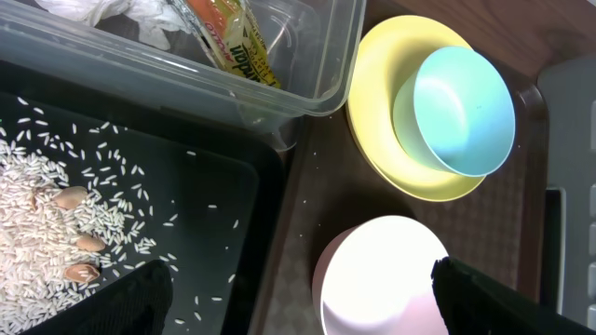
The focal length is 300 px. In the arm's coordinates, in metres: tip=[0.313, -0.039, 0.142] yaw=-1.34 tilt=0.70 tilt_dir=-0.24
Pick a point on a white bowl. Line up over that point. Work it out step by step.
White bowl: at (373, 298)
Where the gripper would land: (228, 239)
Offset right in the image ≈ 0.126 m
Offset up in the image ≈ -0.052 m
Image right, in the arm's axes = (cos(yaw), sin(yaw)) = (cos(-1.34), sin(-1.34)) = (0.229, -0.973)
Image up, in the arm's axes = (-sin(yaw), cos(yaw)) = (0.973, 0.229)
Move = offset right × image right + offset up × image up = 0.126 × (0.229, -0.973) + (-0.052) × (0.973, 0.229) = (-0.022, -0.135) m
Goal = tip + move = (0.313, -0.039) + (-0.022, -0.135) = (0.291, -0.174) m
Distance to move = √((-0.022)² + (-0.135)²) = 0.137 m
Lined up to begin with (within 0.02 m)? 0.137 ≥ 0.02, so no
